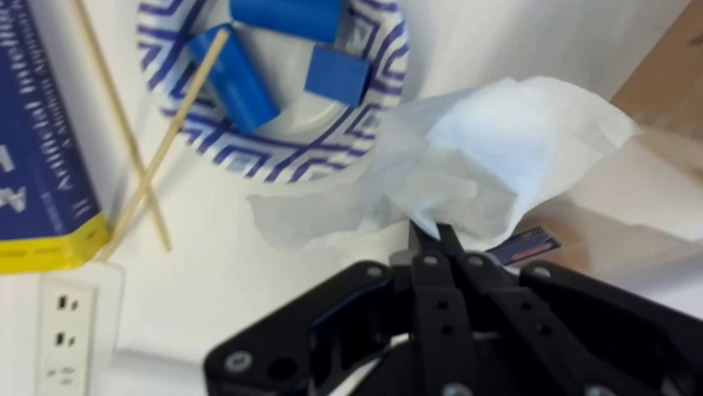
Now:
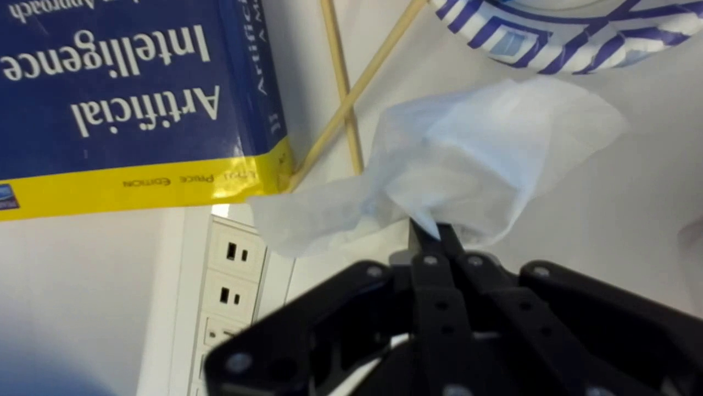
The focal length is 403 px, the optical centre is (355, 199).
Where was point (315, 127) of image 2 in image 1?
[127, 204]
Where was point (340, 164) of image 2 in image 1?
[150, 231]
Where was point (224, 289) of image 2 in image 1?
[59, 334]
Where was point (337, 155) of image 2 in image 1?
[144, 228]
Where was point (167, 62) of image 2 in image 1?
out of view
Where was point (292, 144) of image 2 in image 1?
[109, 217]
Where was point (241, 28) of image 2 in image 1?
[40, 146]
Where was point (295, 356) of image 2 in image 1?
on the gripper
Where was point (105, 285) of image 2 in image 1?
out of view
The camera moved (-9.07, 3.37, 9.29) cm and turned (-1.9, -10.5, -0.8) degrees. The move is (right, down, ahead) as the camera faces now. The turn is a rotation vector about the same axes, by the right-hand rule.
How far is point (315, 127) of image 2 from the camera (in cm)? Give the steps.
In image 1: (127, 204)
Lens distortion: small
Corrected for the turn = (127, 204) rotated by (1.9, 10.5, 0.8) degrees = (216, 188)
Disparity in x = 216 - 315 = -99 px
Pixels from centre = 216 - 355 = -139 px
Depth = (focal length × move right - pixels from centre × move ahead) / disparity = (403 × (-9.07) - (-139) × 9.29) / (-99) = (-3655.21 - (-1291.31)) / (-99) = -2363.9 / (-99) = 23.9 cm
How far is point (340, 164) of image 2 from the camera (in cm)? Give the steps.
In image 1: (150, 231)
Lens distortion: small
Corrected for the turn = (150, 231) rotated by (1.9, 10.5, 0.8) degrees = (236, 214)
Disparity in x = 236 - 340 = -104 px
Pixels from centre = 236 - 355 = -119 px
Depth = (focal length × move right - pixels from centre × move ahead) / disparity = (403 × (-9.07) - (-119) × 9.29) / (-104) = (-3655.21 - (-1105.51)) / (-104) = -2549.7 / (-104) = 24.5 cm
